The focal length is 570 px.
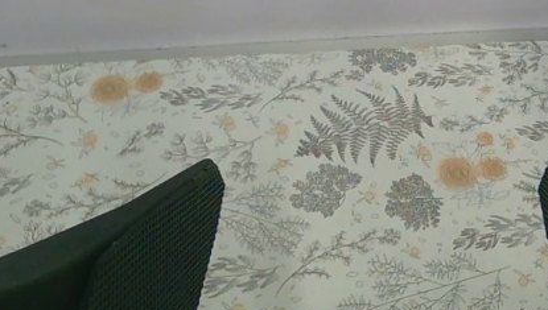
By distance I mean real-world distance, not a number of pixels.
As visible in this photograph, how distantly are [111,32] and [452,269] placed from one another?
1.485 feet

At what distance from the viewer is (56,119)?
64.6 centimetres

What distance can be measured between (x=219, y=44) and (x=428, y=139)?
0.272 meters

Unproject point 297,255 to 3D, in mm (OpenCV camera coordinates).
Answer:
(24, 93, 550)

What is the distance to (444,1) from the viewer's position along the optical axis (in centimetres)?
64.9

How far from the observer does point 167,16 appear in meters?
0.659

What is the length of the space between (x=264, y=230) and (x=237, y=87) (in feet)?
0.579

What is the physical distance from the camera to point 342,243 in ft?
1.815

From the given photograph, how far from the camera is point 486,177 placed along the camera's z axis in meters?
0.578

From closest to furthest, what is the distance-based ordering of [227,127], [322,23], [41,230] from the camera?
[41,230] < [227,127] < [322,23]

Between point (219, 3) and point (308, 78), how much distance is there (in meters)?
0.129

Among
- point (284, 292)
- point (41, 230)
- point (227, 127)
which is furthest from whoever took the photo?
point (227, 127)

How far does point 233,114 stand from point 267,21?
120 millimetres

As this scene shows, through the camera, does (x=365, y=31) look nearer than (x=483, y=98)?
No

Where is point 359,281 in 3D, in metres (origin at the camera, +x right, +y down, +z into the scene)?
(0.080, 0.117, 0.533)

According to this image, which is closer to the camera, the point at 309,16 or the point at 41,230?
the point at 41,230

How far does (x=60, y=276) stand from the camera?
84 millimetres

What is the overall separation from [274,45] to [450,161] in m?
0.253

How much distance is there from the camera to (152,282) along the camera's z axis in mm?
112

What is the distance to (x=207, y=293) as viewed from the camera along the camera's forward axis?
53.9 centimetres

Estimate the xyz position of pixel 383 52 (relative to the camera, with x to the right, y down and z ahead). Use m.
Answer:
(0.133, -0.125, 0.676)

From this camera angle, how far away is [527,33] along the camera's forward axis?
0.681 metres
